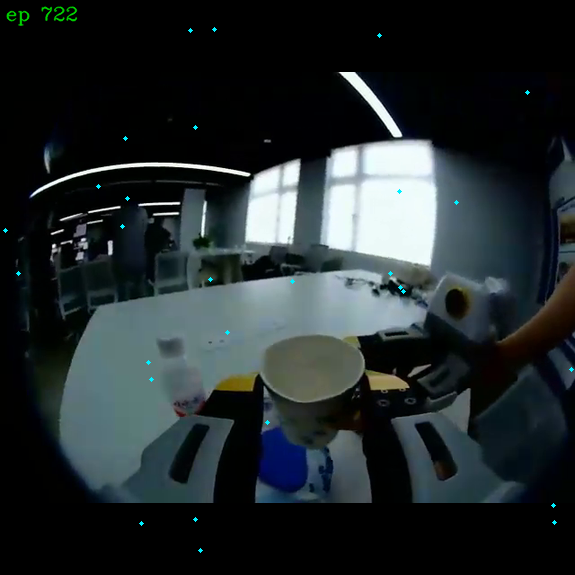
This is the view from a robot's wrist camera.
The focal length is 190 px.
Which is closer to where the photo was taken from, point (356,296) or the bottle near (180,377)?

the bottle near (180,377)

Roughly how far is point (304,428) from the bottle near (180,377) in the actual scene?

0.5 ft

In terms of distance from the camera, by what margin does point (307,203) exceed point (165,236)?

3.9 ft

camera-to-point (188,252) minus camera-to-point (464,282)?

5.6 ft

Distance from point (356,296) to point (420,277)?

2.7 ft

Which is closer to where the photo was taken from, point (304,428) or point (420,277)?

point (304,428)

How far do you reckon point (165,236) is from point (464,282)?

8.9 ft

